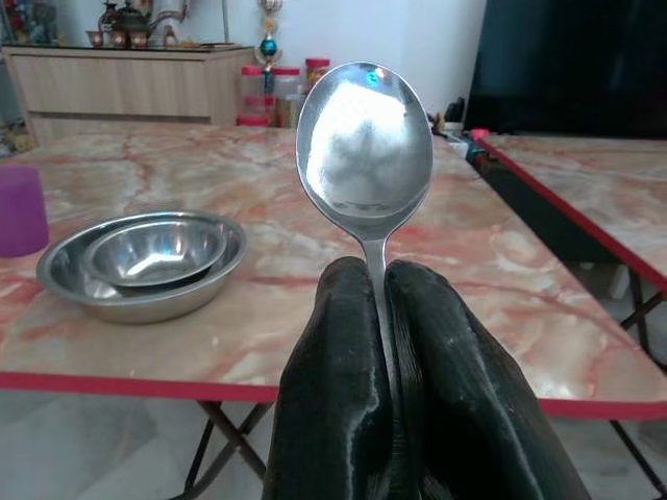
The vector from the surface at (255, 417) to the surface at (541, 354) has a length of 54 cm.
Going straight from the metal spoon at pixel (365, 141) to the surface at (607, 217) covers 63 cm.
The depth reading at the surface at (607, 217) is 62 cm.
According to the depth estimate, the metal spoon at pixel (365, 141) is 13 cm from the camera.
